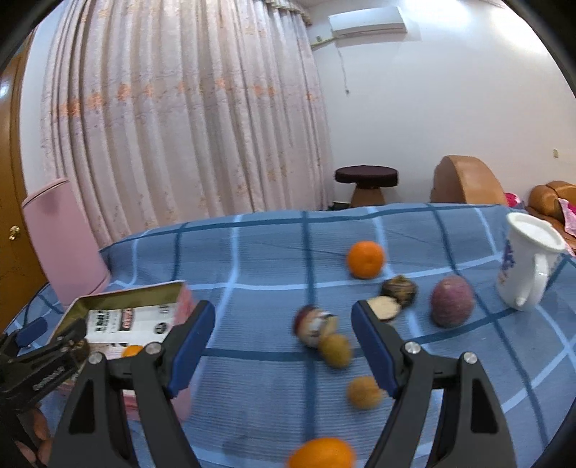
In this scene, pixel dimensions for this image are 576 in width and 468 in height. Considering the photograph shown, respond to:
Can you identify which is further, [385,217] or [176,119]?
[176,119]

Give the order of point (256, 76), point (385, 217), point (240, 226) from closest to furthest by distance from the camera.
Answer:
point (385, 217) → point (240, 226) → point (256, 76)

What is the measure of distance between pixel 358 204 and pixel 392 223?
181.2 centimetres

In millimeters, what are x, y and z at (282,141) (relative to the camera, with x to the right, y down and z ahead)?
(8, -890, 1722)

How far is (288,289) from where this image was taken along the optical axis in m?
0.27

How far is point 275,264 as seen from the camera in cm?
30.4

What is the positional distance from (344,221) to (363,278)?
0.09 meters

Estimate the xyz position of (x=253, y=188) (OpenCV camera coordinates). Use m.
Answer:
(-0.187, -0.399, 1.480)

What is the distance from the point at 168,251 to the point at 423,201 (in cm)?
252.9

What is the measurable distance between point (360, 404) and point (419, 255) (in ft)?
0.74

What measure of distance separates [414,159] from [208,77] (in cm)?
208.2

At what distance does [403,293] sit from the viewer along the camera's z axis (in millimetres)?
197

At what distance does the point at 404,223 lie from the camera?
11.19 inches

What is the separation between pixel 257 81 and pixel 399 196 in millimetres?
1886

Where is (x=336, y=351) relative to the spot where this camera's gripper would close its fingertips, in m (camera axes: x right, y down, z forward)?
(0.043, 0.047, 0.030)

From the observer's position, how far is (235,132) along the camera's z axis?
4.266ft

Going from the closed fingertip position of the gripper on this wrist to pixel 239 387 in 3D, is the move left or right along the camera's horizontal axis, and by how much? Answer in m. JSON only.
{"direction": "left", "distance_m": 0.036}

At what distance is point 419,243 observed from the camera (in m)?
0.27

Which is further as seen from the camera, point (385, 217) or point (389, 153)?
point (389, 153)

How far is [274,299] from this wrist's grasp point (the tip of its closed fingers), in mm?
133

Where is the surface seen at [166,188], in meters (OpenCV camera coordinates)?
(-0.603, -0.308, 1.026)

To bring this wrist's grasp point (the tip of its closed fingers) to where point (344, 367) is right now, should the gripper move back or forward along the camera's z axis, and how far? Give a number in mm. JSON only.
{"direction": "forward", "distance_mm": 33}

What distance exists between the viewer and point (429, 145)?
68.54 inches

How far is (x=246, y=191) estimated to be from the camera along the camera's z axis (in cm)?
139.8

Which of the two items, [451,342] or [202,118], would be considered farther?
[202,118]

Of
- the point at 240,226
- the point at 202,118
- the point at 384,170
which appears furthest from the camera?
the point at 384,170

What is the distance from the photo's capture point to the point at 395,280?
213mm
